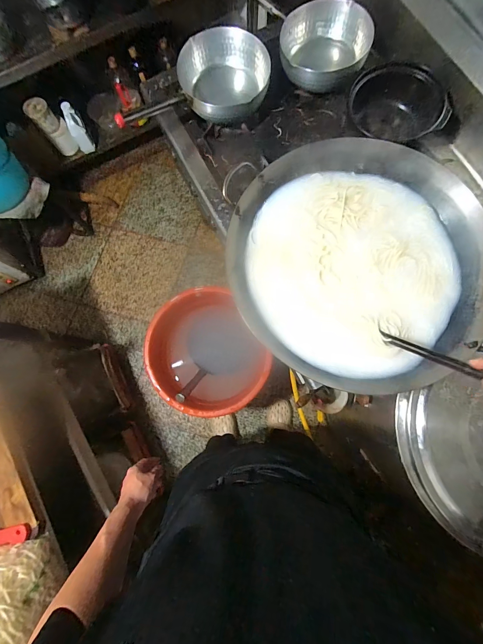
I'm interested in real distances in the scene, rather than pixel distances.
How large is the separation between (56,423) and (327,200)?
958 mm

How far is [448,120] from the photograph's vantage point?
0.750 m

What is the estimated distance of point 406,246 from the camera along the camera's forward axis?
2.033ft

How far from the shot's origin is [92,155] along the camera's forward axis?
1.491m

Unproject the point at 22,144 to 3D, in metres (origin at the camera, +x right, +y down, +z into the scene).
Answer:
(-0.968, -0.782, 1.263)

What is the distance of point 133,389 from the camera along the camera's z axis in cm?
139.9

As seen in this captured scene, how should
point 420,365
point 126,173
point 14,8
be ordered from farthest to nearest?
point 126,173 → point 14,8 → point 420,365

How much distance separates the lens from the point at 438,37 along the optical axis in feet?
2.316

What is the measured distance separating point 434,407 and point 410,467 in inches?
5.67

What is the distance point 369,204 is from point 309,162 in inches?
6.36

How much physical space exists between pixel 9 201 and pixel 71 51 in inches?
26.08

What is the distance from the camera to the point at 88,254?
1.554 meters

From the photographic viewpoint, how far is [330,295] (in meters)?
0.599

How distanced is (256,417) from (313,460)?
1.571ft

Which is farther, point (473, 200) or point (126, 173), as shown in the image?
point (126, 173)

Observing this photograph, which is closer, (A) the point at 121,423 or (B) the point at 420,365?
(B) the point at 420,365

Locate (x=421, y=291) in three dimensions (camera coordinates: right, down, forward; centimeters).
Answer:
(37.6, -6.4, 59.8)

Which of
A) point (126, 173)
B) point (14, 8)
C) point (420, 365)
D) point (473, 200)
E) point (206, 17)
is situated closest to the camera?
point (420, 365)

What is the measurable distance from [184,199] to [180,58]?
0.878 metres

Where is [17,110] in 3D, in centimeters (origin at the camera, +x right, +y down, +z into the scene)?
(-92.9, -88.0, 118.9)

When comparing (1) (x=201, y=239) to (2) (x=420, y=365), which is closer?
(2) (x=420, y=365)

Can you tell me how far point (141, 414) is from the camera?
138.0 cm

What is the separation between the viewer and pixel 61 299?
151.1 cm
